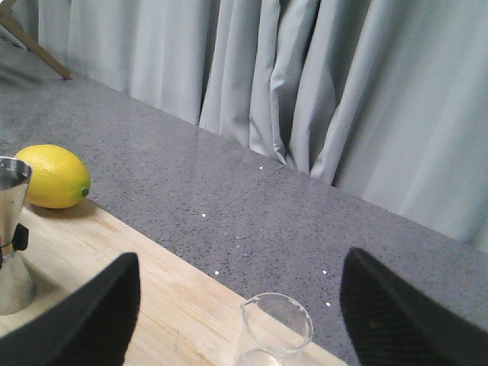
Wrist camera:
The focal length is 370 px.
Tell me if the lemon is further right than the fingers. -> Nope.
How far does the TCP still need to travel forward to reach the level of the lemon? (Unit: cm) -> About 25.3 cm.
